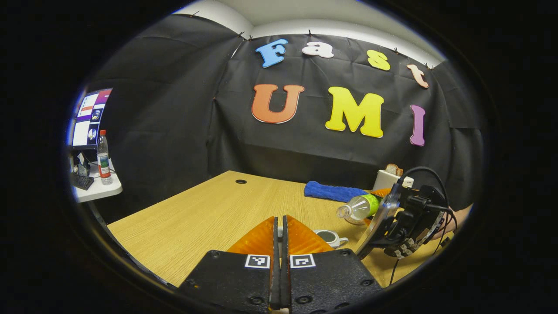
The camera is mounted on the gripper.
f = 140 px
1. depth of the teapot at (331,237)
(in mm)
That's 222mm.
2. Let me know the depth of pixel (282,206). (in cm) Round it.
Roughly 45cm.
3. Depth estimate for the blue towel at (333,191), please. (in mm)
I'd say 591mm.
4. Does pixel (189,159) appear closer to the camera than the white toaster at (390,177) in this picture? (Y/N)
N
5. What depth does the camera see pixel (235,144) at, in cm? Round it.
About 80cm from the camera.
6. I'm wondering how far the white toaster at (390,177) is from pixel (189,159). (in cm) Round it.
Approximately 106cm.
